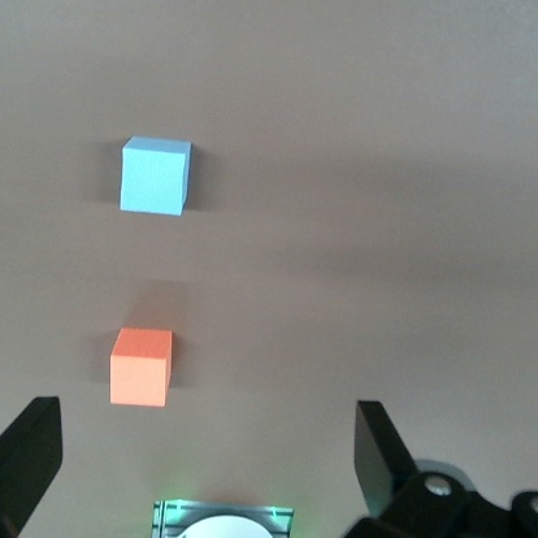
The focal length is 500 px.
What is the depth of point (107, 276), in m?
0.57
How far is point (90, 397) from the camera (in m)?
0.63
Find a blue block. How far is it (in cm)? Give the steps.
Location: (155, 164)
Opposite edges: (123, 173), (188, 178)
Size in pixels = √((188 − 123)² + (178 − 173)²) = 65 px
Physical size ≈ 6.1 cm
Depth = focal length × physical size ÷ size in pixels = 500 × 6.1 ÷ 65 = 46.9 cm
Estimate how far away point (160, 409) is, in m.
0.64
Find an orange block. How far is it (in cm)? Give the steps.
Location: (140, 356)
Opposite edges: (138, 405), (143, 328)
Size in pixels = √((143 − 138)² + (405 − 328)²) = 77 px
Physical size ≈ 8.5 cm
Depth = focal length × physical size ÷ size in pixels = 500 × 8.5 ÷ 77 = 55.2 cm
